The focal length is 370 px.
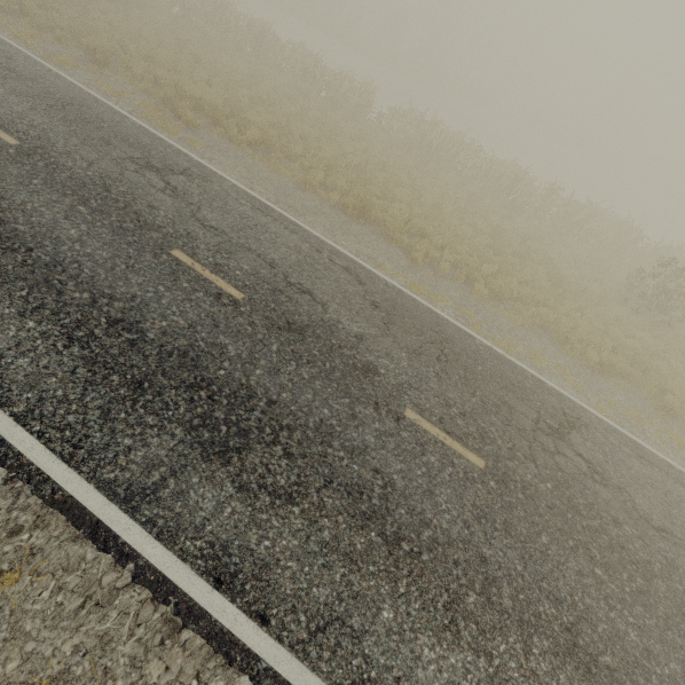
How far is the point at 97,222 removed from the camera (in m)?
6.53

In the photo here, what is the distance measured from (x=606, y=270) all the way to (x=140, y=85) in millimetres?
19357

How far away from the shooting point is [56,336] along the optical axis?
484cm

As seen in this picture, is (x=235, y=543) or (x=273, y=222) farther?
(x=273, y=222)

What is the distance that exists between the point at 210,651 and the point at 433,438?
394cm

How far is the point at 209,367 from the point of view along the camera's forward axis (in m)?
5.34

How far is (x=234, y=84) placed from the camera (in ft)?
52.2

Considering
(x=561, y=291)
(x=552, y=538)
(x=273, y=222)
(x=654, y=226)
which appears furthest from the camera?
(x=654, y=226)

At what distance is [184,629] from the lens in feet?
11.5

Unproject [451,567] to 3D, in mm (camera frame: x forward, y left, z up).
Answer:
(4659, -1374, -2834)

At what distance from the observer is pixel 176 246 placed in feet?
22.5

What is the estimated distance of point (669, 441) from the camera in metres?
9.08

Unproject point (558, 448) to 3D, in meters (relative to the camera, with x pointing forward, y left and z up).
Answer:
(6.96, -4.05, -1.99)

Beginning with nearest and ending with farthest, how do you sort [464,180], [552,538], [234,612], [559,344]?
1. [234,612]
2. [552,538]
3. [559,344]
4. [464,180]

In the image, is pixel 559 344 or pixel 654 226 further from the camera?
pixel 654 226

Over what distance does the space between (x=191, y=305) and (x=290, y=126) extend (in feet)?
40.2

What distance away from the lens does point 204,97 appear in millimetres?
12649

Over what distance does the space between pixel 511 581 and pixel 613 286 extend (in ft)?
47.8

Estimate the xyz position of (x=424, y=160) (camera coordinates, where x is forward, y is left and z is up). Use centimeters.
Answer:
(1778, -395, 880)

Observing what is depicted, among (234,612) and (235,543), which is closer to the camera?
(234,612)
